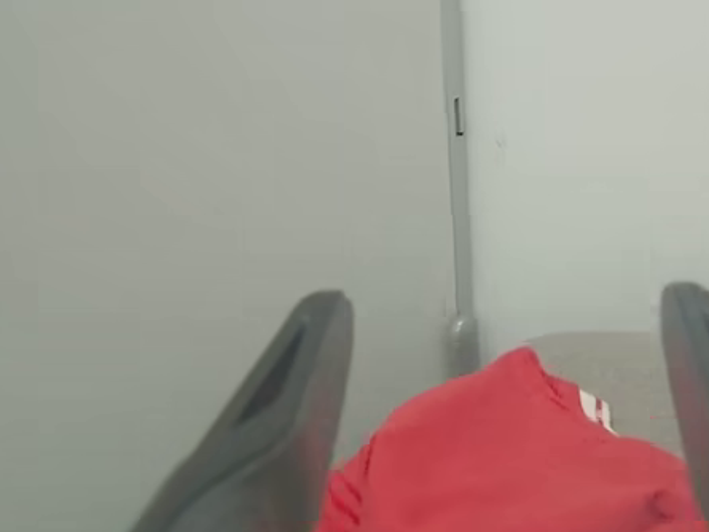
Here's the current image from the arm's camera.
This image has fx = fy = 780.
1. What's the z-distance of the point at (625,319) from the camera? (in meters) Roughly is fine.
Roughly 0.72m from the viewpoint.
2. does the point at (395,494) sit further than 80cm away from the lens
no
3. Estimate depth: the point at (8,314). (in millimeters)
Roughly 453mm.
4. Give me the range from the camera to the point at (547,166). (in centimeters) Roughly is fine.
That's 72cm.
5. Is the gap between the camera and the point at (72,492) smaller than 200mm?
no
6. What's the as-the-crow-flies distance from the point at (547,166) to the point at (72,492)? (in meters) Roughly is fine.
Somewhere around 0.46m.
